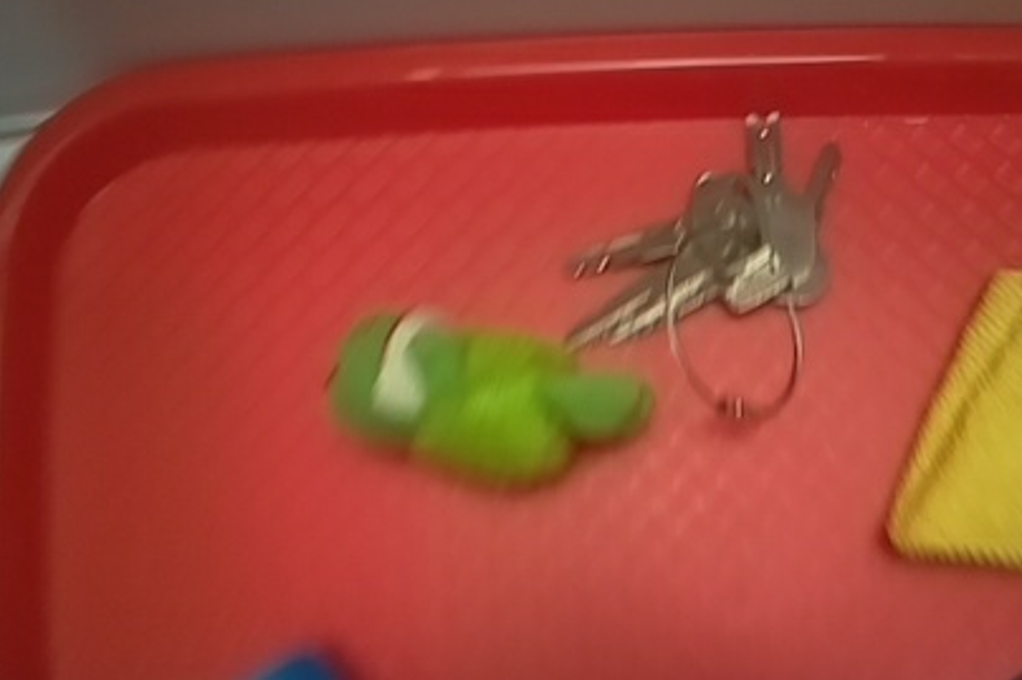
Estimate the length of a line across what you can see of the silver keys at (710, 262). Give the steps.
Real size ≈ 7.7 cm
Opposite edges: (672, 350), (775, 114)
Size in the image = √((775 − 672)² + (350 − 114)²) = 257 px
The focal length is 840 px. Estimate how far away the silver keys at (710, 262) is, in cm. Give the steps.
Distance from the camera = focal length × real size ÷ size in the image = 840 × 7.7 ÷ 257 = 25.2 cm
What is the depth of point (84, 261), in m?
0.237
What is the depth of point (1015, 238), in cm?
23.8
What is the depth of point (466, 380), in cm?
19.5
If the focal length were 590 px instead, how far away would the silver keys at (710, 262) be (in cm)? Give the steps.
Distance from the camera = focal length × real size ÷ size in the image = 590 × 7.7 ÷ 257 = 17.7 cm
